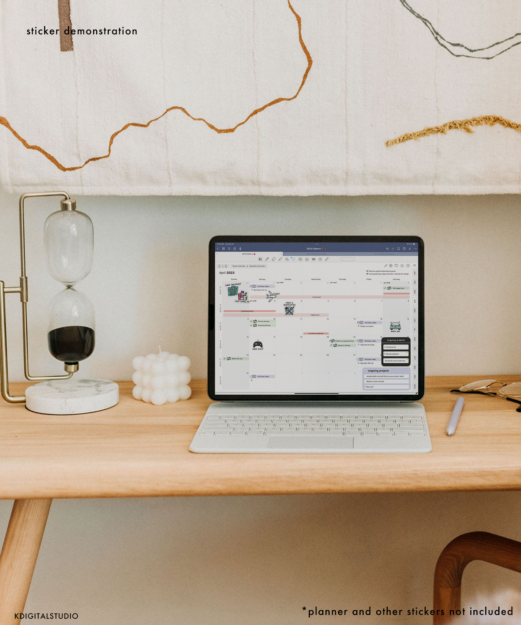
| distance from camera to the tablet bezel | 1.044 metres. |
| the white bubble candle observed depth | 1.061 metres. |
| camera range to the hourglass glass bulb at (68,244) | 1.040 metres. |
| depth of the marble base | 1.020 metres. |
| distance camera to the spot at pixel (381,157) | 1.086 metres. |
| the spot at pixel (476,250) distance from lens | 1.174 metres. |
